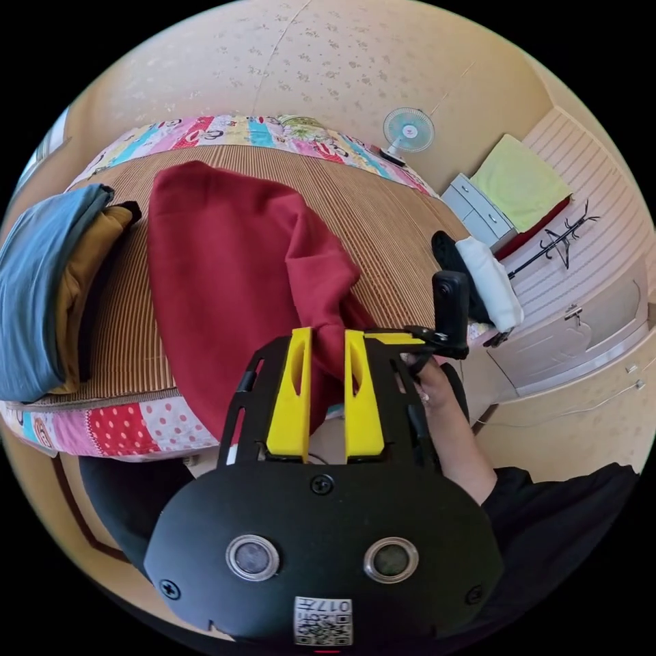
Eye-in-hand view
In the depth comparison of the spot at (240, 254) and the spot at (488, 428), the closer one is the spot at (240, 254).
In this photo, of the spot at (216, 300) and the spot at (465, 216), the one closer to the camera is the spot at (216, 300).
Between the spot at (199, 311) and the spot at (350, 234), the more distant from the lens is the spot at (350, 234).
